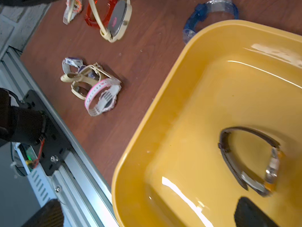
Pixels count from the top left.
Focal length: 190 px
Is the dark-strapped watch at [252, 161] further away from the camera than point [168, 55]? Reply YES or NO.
NO
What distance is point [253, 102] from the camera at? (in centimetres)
Roughly 22.8 centimetres.
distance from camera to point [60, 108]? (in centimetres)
It's 38.7 centimetres away.
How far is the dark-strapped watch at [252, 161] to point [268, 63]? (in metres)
I'd say 0.105 metres.
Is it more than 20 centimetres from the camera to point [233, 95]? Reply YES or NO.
YES
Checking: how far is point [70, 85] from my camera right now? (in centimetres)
I'd say 38.6 centimetres.
